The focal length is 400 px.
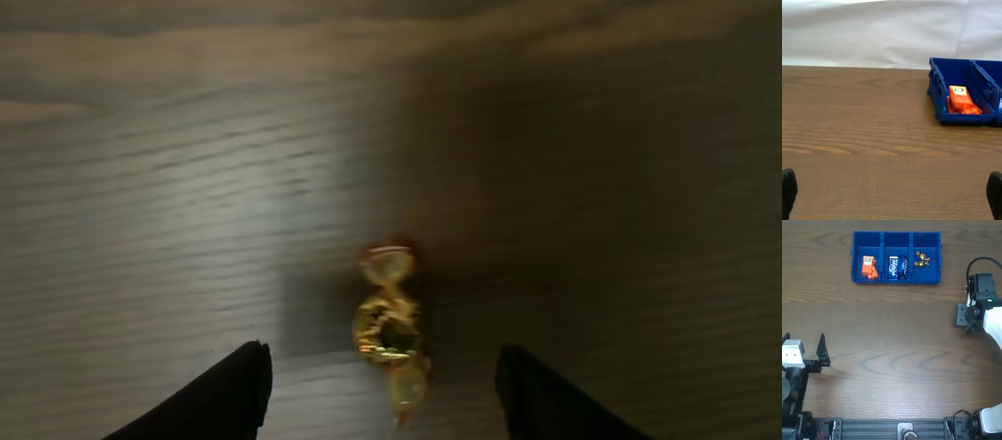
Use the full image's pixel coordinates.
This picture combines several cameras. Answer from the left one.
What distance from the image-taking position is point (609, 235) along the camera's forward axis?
0.13 meters

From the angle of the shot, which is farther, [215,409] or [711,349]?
[711,349]

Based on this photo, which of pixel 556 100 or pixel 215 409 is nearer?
pixel 215 409

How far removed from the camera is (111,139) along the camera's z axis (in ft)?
0.40

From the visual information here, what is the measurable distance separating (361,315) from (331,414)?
0.143ft

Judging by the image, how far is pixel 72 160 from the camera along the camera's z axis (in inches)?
4.85

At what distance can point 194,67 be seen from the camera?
0.12 meters

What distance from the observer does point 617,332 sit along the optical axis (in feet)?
0.44

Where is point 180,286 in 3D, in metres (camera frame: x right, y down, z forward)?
(-0.067, 0.020, 0.129)

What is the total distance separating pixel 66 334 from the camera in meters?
0.13

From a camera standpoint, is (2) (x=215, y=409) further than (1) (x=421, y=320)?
No

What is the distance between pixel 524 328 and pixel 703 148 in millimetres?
83

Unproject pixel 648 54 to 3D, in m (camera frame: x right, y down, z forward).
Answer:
(0.082, -0.053, 0.125)

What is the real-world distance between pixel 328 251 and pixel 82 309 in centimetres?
8.2

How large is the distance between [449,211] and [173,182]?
0.09m

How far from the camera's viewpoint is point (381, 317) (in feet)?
0.38

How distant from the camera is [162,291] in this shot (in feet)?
0.42
